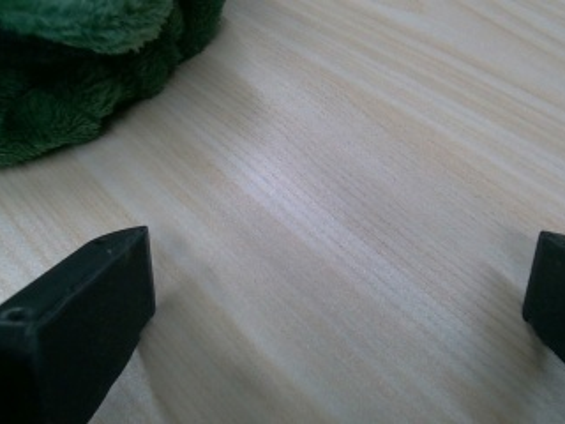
In camera coordinates, the spot at pixel x=36, y=62 has a depth of 11 cm.
The depth of the plush toy at x=32, y=80 is 11 cm.
The estimated depth of the spot at pixel x=128, y=29 from the camera is 10 cm.
The spot at pixel x=295, y=184 appears at a camera distance of 11 cm.
The spot at pixel x=318, y=25 has a depth from the camera of 14 cm.
From the look of it, the spot at pixel x=472, y=53 is 14 cm from the camera.
The distance between the camera and the spot at pixel x=551, y=36 comes out to 14 cm.
